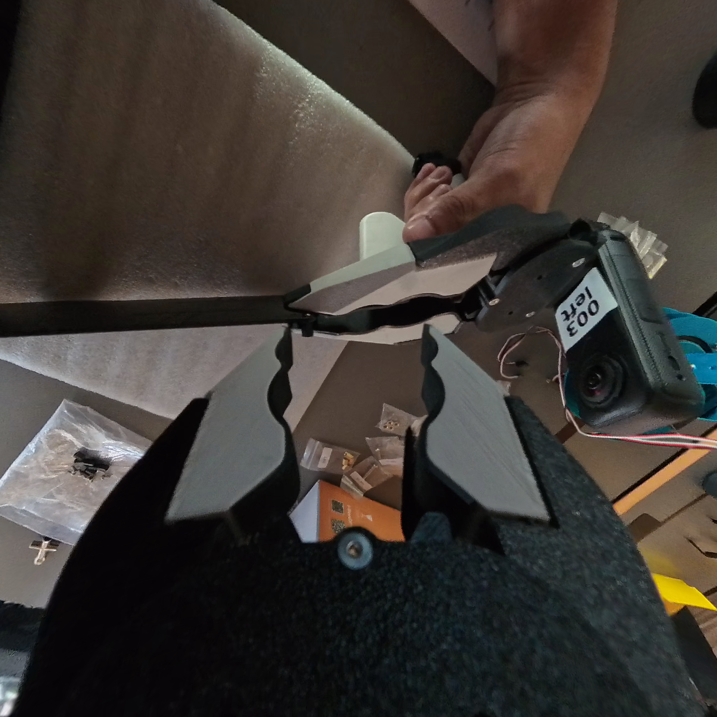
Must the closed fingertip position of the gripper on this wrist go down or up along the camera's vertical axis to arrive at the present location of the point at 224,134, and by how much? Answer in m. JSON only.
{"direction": "up", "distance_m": 0.143}

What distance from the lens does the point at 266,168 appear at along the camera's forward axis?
0.732 ft

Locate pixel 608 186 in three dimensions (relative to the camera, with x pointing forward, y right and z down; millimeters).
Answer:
(253, 210, -145)

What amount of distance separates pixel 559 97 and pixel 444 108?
0.082 m

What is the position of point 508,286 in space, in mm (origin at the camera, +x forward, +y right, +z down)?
(159, 79, -38)

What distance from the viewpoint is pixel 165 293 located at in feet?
0.833

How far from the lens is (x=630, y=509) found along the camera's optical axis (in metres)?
0.876

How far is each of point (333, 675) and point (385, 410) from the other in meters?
0.291

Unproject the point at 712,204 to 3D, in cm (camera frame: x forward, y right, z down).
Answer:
(26.7, 31.5, -13.7)

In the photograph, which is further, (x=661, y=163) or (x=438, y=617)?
(x=661, y=163)

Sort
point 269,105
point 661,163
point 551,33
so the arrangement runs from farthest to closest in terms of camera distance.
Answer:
1. point 661,163
2. point 269,105
3. point 551,33

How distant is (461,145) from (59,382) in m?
0.407

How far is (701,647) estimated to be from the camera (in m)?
1.368

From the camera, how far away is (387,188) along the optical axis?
0.773ft

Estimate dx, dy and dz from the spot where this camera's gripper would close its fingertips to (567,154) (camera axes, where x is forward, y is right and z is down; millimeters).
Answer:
(22, 122, -103)

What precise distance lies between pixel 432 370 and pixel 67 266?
0.978ft

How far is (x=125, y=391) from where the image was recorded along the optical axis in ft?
0.944

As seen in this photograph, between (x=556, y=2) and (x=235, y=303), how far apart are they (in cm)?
23.2

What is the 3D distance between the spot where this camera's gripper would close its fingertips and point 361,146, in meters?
0.157

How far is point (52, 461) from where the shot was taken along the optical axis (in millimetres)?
313

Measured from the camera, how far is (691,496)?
2.876ft

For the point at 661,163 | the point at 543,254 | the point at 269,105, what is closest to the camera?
the point at 543,254

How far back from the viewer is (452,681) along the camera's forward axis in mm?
38

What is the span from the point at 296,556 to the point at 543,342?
335mm

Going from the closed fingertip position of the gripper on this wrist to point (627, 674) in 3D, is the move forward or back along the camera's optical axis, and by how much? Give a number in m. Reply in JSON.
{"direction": "back", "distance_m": 0.113}

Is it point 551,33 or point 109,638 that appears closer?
point 109,638
